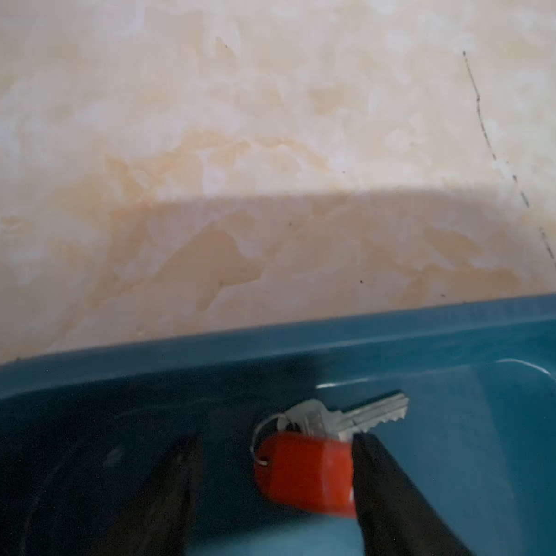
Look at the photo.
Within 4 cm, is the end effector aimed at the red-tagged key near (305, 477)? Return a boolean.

true

